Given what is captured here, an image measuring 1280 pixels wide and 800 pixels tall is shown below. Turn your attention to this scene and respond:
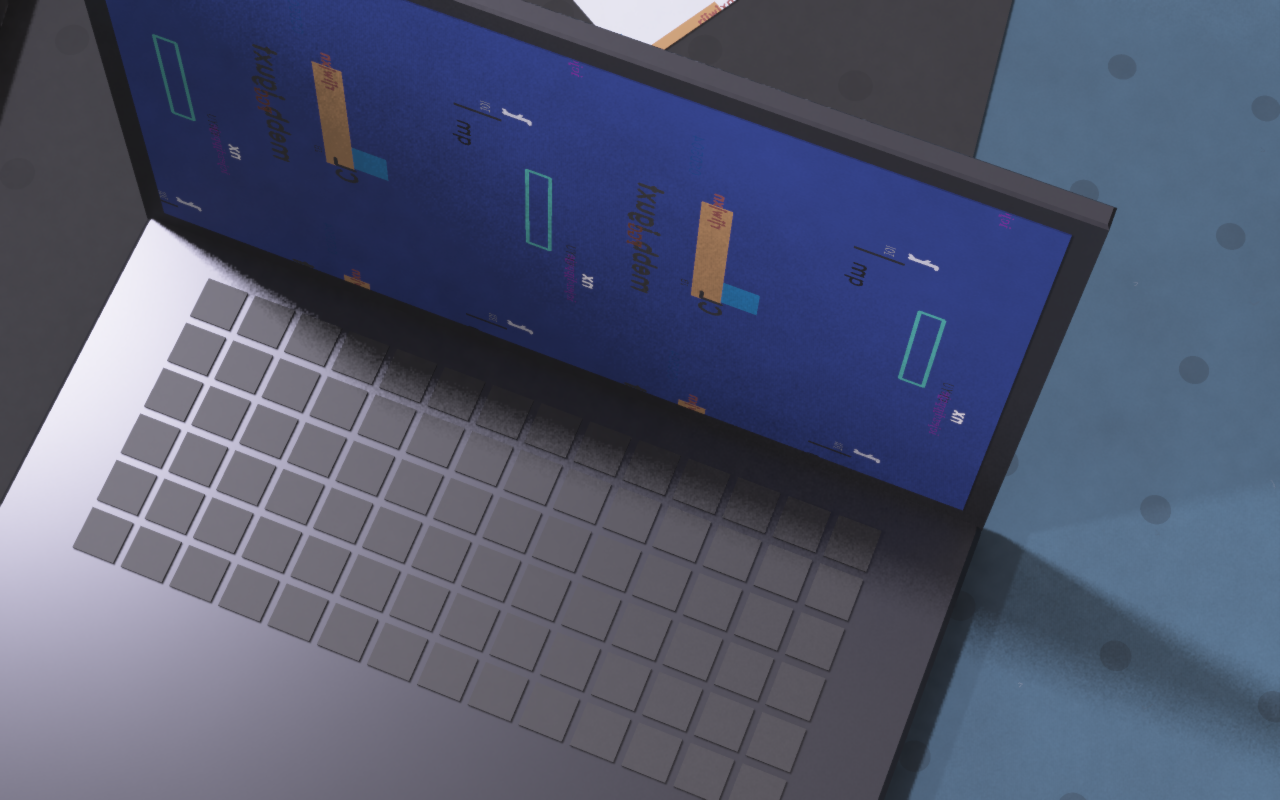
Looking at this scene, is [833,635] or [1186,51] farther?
[1186,51]

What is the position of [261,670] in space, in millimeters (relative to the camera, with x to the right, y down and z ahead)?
(-131, 94, 783)

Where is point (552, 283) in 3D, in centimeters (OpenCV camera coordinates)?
(-3.0, -3.9, 76.6)

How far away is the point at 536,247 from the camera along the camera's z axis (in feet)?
2.46

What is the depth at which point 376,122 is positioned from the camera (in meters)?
0.72

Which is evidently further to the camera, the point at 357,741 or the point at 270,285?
the point at 270,285

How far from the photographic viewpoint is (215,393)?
818mm

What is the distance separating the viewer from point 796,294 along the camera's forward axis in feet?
2.33

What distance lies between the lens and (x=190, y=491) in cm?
80.5

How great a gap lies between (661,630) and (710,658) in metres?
0.02

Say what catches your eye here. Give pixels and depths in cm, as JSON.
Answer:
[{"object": "laptop", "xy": [512, 421], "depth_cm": 81.3}]

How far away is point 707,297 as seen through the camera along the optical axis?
73.4 centimetres

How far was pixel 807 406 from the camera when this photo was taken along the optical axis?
0.77m

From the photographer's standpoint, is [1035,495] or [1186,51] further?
[1186,51]

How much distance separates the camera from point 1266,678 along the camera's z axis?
2.598 feet

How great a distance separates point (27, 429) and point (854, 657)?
31.2cm

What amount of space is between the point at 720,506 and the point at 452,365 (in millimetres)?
111

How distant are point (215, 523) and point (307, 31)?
0.646ft
